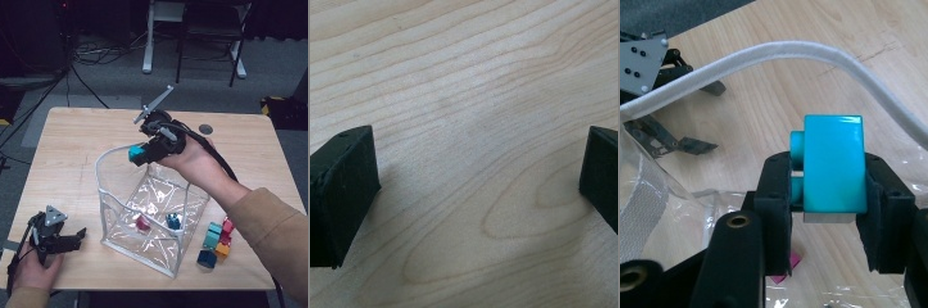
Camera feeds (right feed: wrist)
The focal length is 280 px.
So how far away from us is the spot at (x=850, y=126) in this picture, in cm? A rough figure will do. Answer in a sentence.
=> The spot at (x=850, y=126) lies at roughly 10 cm from the camera.
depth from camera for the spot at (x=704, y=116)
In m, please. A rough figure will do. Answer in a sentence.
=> From where the picture was taken, the spot at (x=704, y=116) is about 0.36 m away.
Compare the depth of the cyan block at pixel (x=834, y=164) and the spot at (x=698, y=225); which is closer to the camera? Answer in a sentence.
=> Between the cyan block at pixel (x=834, y=164) and the spot at (x=698, y=225), the one more in the foreground is the cyan block at pixel (x=834, y=164).
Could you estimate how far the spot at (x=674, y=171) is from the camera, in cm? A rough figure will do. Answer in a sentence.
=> From the lens, the spot at (x=674, y=171) is about 35 cm away.
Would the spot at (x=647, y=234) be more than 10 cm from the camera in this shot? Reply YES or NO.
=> YES
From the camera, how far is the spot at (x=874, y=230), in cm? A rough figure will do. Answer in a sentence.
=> The camera sees the spot at (x=874, y=230) at a depth of 8 cm.
